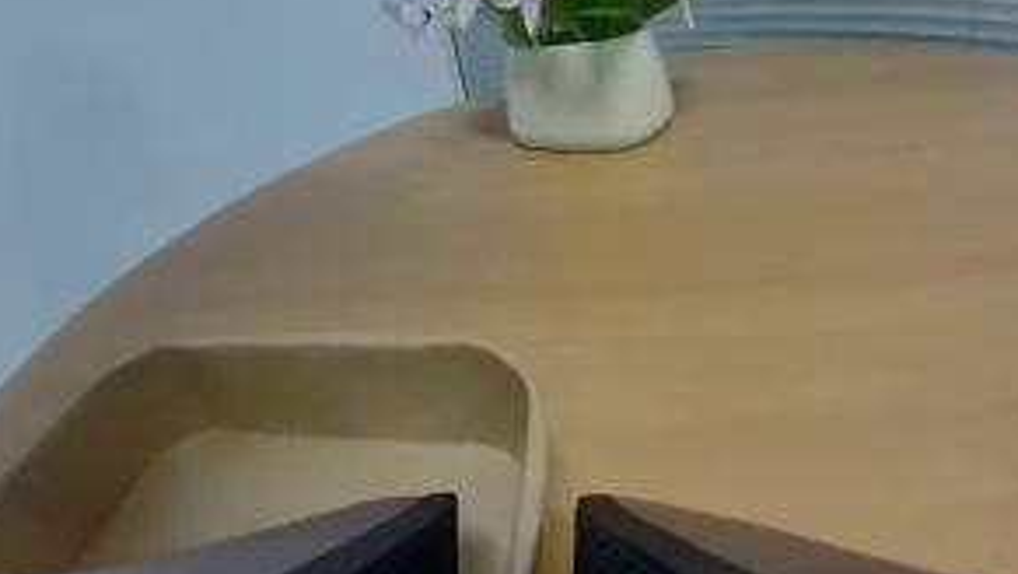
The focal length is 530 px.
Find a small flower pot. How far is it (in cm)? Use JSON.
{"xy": [585, 82], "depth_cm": 34.8}
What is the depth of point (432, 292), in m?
0.23
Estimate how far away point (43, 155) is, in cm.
70.1
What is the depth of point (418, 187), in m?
0.36
